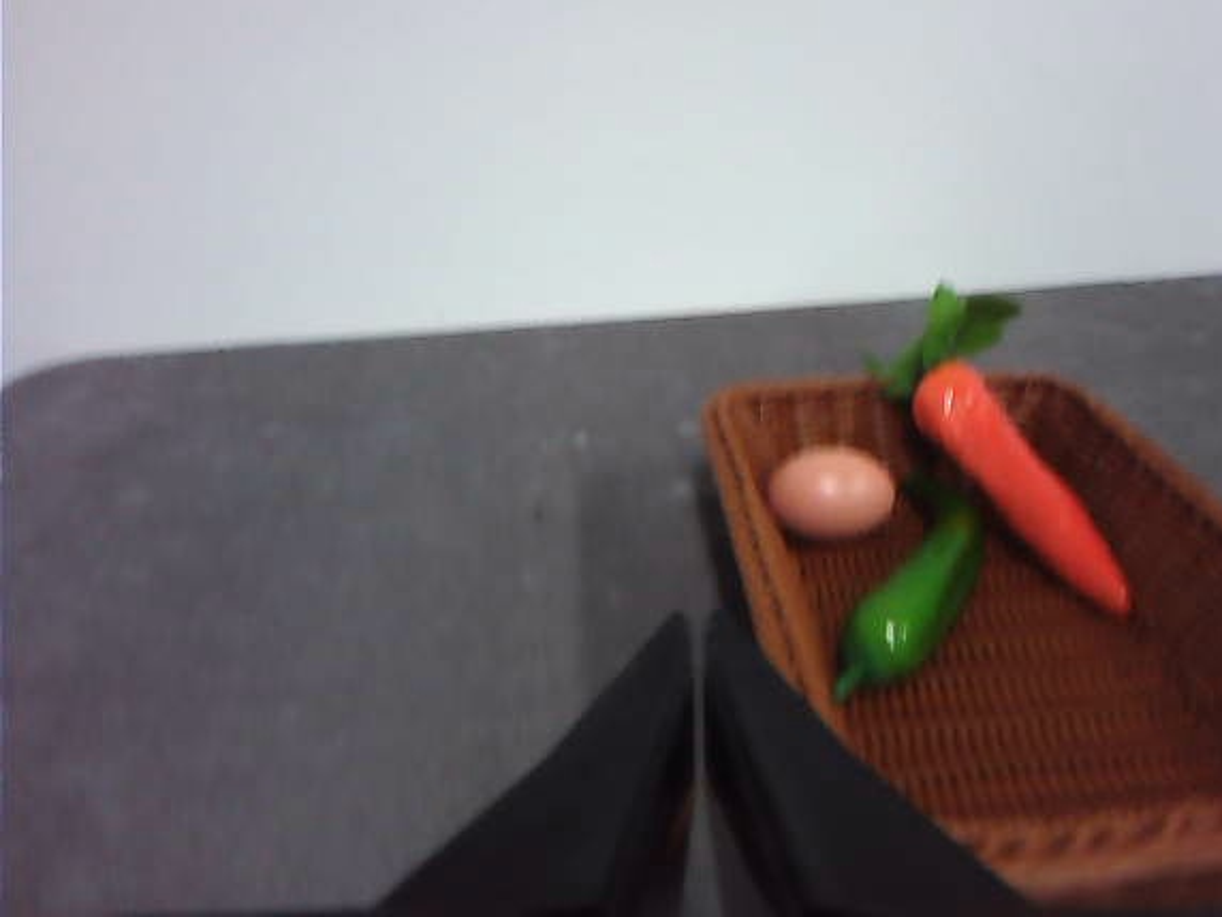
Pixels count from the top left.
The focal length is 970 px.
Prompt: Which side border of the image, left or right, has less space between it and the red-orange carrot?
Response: Right.

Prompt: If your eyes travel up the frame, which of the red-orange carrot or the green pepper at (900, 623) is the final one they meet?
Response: The red-orange carrot.

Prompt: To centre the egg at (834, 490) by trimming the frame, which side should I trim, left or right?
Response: Left.

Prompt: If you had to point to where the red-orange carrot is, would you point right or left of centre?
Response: Right.

